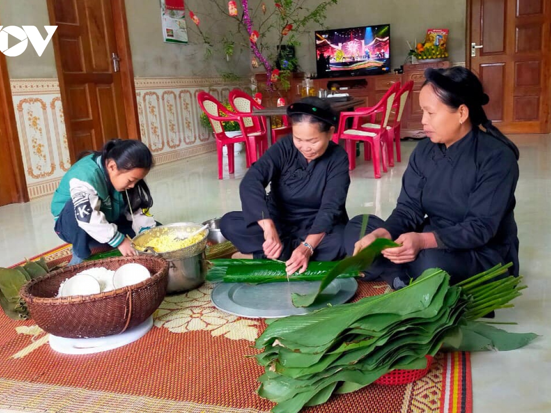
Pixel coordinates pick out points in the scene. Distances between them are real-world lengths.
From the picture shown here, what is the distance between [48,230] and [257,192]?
185 centimetres

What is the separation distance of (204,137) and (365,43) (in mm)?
2617

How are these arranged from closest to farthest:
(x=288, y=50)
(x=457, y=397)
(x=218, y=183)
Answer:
(x=457, y=397) → (x=218, y=183) → (x=288, y=50)

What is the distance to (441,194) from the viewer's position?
1.87m

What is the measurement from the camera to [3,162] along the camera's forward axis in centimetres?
426

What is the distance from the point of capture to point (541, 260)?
2.31 m

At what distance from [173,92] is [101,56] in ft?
3.89

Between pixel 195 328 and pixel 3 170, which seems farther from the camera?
pixel 3 170

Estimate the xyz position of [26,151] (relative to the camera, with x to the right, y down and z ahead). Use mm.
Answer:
(-2048, -452, 4410)

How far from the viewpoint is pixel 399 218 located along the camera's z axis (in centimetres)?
196

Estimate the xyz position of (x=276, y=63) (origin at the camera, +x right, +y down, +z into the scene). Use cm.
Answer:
(2, -202, 731)

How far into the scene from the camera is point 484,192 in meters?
1.70

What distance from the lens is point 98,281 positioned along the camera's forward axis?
1830 millimetres

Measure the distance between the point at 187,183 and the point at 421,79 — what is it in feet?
12.4

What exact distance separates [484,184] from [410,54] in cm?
589

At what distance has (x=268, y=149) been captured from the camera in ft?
7.53

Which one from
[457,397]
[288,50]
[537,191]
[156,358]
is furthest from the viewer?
[288,50]

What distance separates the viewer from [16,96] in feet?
14.1

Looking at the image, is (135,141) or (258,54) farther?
(258,54)

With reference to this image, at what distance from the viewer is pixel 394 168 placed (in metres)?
5.09

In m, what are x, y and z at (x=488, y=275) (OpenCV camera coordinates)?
(0.63, 0.21, 1.50)

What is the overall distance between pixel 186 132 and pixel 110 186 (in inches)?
174

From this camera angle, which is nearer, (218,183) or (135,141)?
(135,141)
